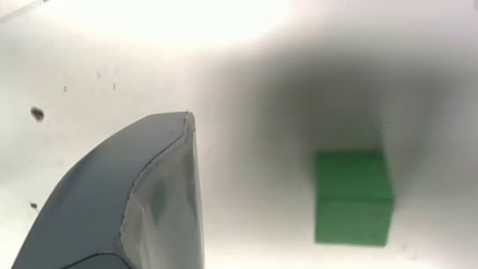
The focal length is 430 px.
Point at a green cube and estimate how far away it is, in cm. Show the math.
Location: (353, 197)
Edges: (354, 150), (354, 244)
Span in pixels = 244 - 150 = 94 px
Physical span ≈ 5.5 cm
Depth = focal length × physical span / span in pixels = 430 × 5.5 / 94 = 25.2 cm
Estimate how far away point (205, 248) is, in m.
0.343
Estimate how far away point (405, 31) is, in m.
0.203
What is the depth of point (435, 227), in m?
0.278
